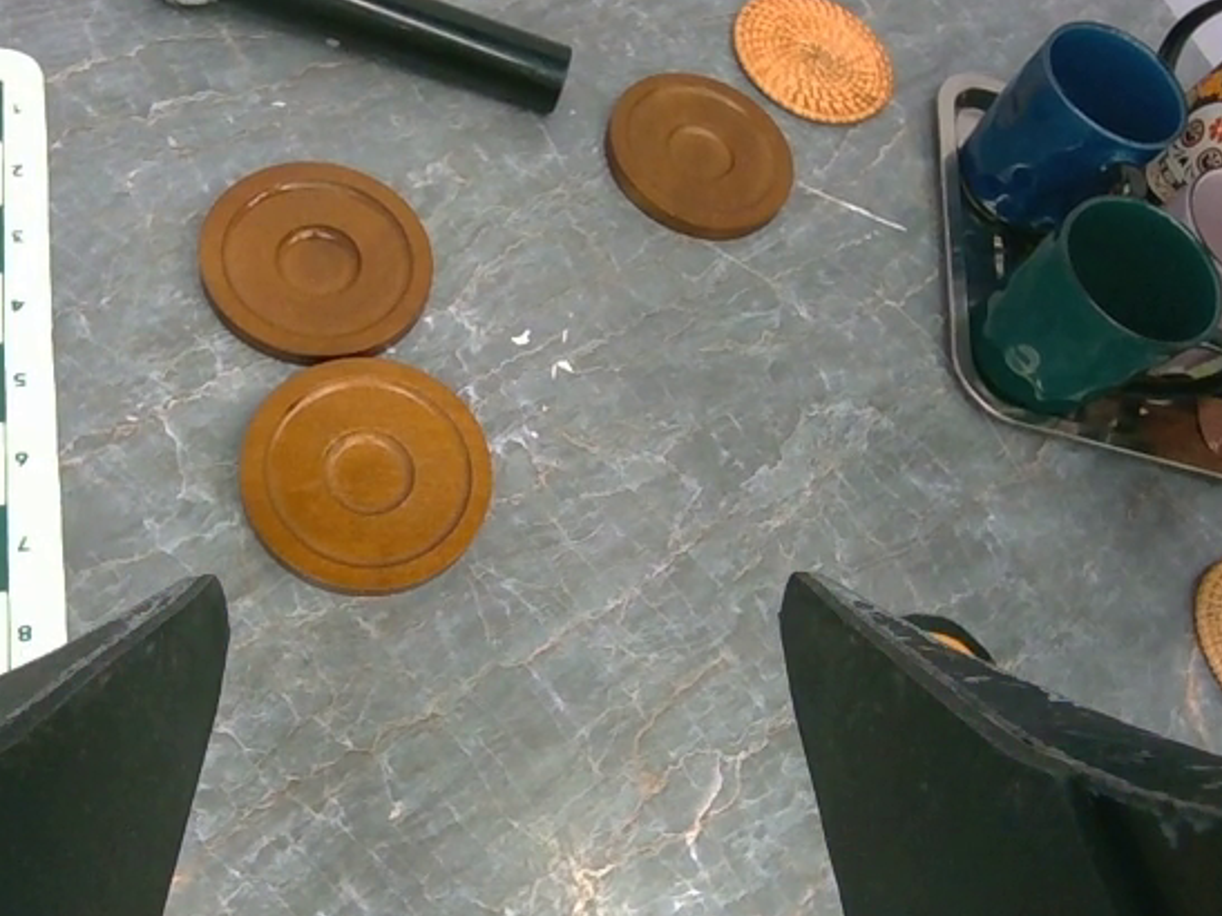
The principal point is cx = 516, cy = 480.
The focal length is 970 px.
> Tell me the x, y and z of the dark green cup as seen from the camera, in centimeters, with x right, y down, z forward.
[27.1, -8.3, 46.0]
